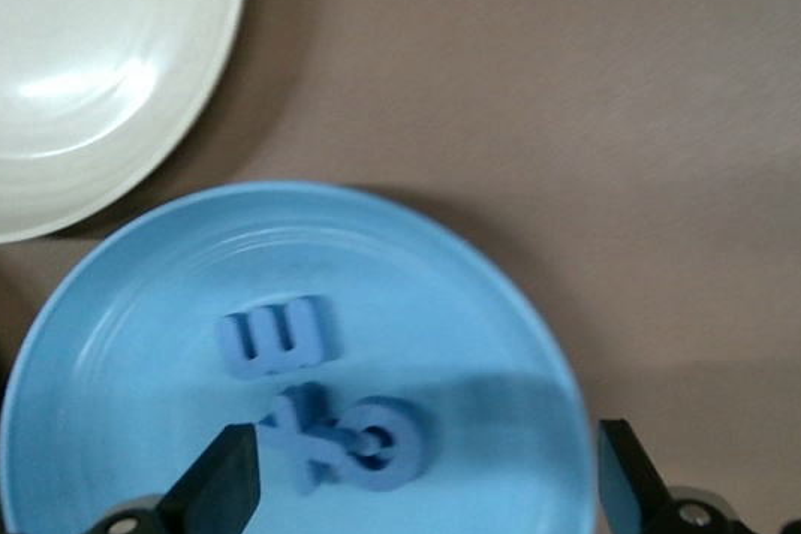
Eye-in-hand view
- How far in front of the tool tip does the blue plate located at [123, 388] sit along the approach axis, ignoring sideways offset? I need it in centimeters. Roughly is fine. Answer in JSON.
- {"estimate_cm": 4}
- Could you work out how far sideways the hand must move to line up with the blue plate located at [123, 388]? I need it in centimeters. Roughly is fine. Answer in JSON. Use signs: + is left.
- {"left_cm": 11}
